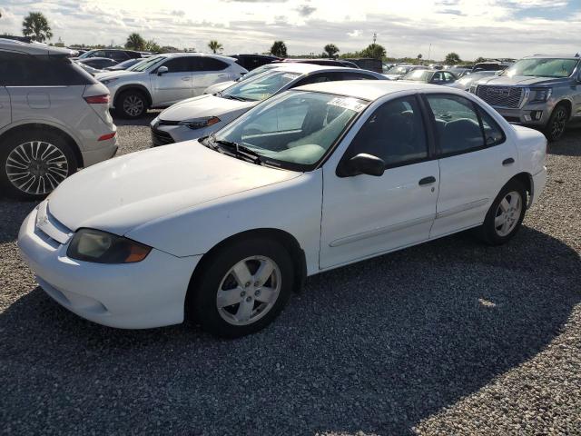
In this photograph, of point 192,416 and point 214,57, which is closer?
point 192,416

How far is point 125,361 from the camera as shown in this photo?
9.32 feet

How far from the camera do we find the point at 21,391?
2551mm

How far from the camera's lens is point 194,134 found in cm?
683

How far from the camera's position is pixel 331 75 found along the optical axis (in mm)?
8062

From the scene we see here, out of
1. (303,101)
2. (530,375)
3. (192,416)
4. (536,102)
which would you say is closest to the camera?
(192,416)

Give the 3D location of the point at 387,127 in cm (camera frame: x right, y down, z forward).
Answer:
(73, -68, 366)

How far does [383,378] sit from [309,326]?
2.20ft

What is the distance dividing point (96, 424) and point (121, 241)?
929 millimetres

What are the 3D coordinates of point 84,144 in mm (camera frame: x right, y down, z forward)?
(-2415, -858, 5734)

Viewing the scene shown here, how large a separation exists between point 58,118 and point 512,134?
480cm

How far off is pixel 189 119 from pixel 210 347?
4666 mm

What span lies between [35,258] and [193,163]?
1206 millimetres

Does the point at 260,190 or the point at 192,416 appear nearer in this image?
the point at 192,416

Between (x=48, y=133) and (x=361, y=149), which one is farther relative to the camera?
(x=48, y=133)

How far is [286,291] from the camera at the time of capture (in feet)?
10.6

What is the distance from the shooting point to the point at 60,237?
290 cm

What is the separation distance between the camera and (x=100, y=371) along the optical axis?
2746 mm

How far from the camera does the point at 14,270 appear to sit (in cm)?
385

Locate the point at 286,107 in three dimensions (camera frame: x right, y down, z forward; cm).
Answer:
(-3, -94, 418)

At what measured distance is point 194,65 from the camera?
1278 centimetres

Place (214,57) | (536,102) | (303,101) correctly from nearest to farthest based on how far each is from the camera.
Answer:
1. (303,101)
2. (536,102)
3. (214,57)

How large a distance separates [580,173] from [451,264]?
5.06 meters
